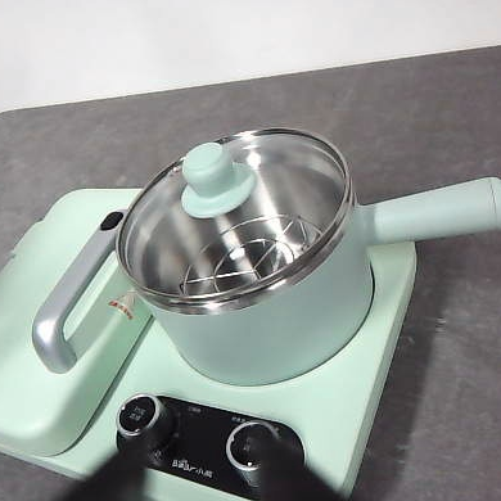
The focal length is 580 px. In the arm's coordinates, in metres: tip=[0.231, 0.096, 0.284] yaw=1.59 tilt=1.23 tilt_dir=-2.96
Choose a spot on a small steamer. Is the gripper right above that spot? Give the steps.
Small steamer: at (269, 290)
Spot straight below the gripper: below the image
Error right in the image ≈ -0.008 m
Error up in the image ≈ 0.171 m
Image right, in the arm's axes = (cos(yaw), sin(yaw)) = (cos(1.59), sin(1.59)) = (-0.019, 1.000)
Image up, in the arm's axes = (-sin(yaw), cos(yaw)) = (-1.000, -0.019)
Move = error right × image right + error up × image up = -0.008 × (-0.019, 1.000) + 0.171 × (-1.000, -0.019) = (-0.171, -0.011) m
Target = tip + move = (0.231, 0.096) + (-0.171, -0.011) = (0.060, 0.085) m
Distance to move = √((-0.171)² + (-0.011)²) = 0.171 m
Lined up (within 0.02 m)? 0.171 ≥ 0.02, so no
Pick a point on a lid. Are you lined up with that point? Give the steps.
Lid: at (215, 220)
Spot straight below the gripper: below the image
Error right in the image ≈ -0.035 m
Error up in the image ≈ 0.242 m
Image right, in the arm's axes = (cos(yaw), sin(yaw)) = (cos(1.59), sin(1.59)) = (-0.019, 1.000)
Image up, in the arm's axes = (-sin(yaw), cos(yaw)) = (-1.000, -0.019)
Move = error right × image right + error up × image up = -0.035 × (-0.019, 1.000) + 0.242 × (-1.000, -0.019) = (-0.241, -0.040) m
Target = tip + move = (0.231, 0.096) + (-0.241, -0.040) = (-0.010, 0.056) m
Distance to move = √((-0.241)² + (-0.040)²) = 0.244 m
Lined up (within 0.02 m)? 0.244 ≥ 0.02, so no
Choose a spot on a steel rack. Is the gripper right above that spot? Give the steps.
Steel rack: at (237, 261)
Spot straight below the gripper: below the image
Error right in the image ≈ -0.029 m
Error up in the image ≈ 0.219 m
Image right, in the arm's axes = (cos(yaw), sin(yaw)) = (cos(1.59), sin(1.59)) = (-0.019, 1.000)
Image up, in the arm's axes = (-sin(yaw), cos(yaw)) = (-1.000, -0.019)
Move = error right × image right + error up × image up = -0.029 × (-0.019, 1.000) + 0.219 × (-1.000, -0.019) = (-0.218, -0.033) m
Target = tip + move = (0.231, 0.096) + (-0.218, -0.033) = (0.013, 0.063) m
Distance to move = √((-0.218)² + (-0.033)²) = 0.220 m
Lined up (within 0.02 m)? 0.220 ≥ 0.02, so no
